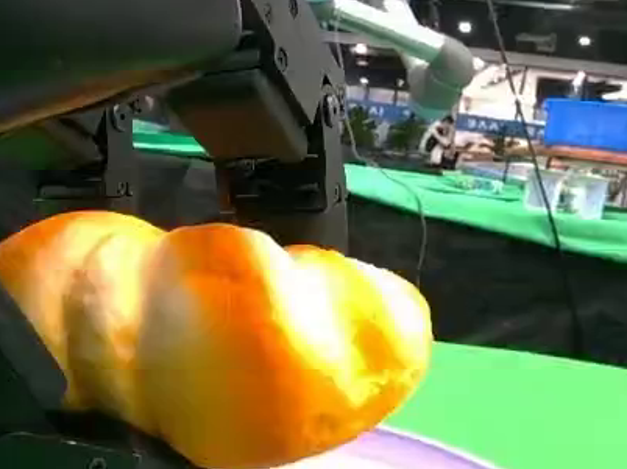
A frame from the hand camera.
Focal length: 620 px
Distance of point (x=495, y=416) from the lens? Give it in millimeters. 359
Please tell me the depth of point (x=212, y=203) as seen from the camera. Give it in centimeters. 92
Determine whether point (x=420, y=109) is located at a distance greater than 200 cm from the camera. no
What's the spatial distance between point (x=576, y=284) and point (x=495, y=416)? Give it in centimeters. 59
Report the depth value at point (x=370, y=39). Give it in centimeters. 151
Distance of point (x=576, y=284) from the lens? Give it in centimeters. 89
